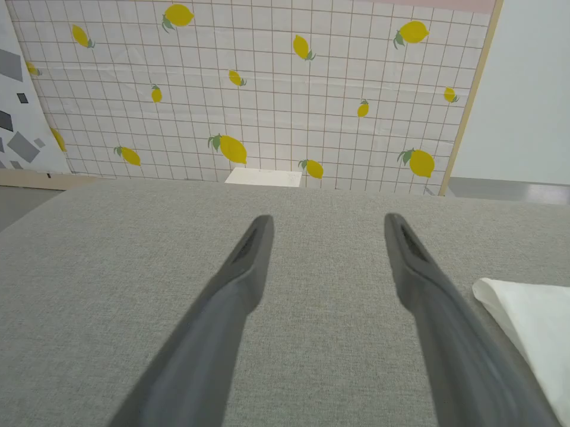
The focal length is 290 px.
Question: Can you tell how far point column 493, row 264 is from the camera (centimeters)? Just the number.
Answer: 27

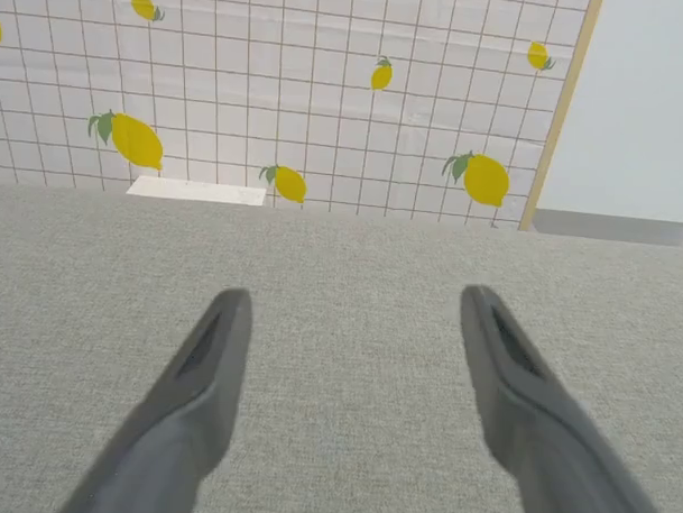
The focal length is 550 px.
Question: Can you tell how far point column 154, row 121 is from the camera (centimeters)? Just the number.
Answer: 91

